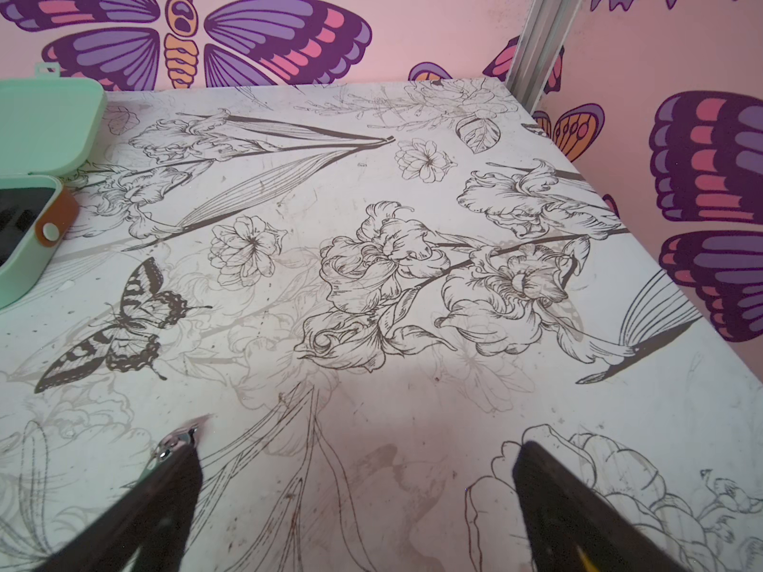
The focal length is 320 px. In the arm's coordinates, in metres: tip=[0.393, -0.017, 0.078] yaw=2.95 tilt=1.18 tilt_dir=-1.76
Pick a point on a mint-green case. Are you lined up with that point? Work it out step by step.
Mint-green case: pixel (26, 127)
Where the gripper would land if lowered vertically: (358, 502)
Offset right in the image ≈ -0.280 m
Offset up in the image ≈ 0.235 m
Image right, in the arm's axes = (cos(yaw), sin(yaw)) = (cos(2.95), sin(2.95)) = (-0.982, 0.190)
Image up, in the arm's axes = (-sin(yaw), cos(yaw)) = (-0.190, -0.982)
Move = offset right × image right + offset up × image up = -0.280 × (-0.982, 0.190) + 0.235 × (-0.190, -0.982) = (0.230, -0.284) m
Goal = tip + move = (0.393, -0.017) + (0.230, -0.284) = (0.623, -0.301) m
Length of the move = √(0.230² + (-0.284)²) = 0.365 m
Lined up (within 0.02 m)? 0.365 ≥ 0.02, so no
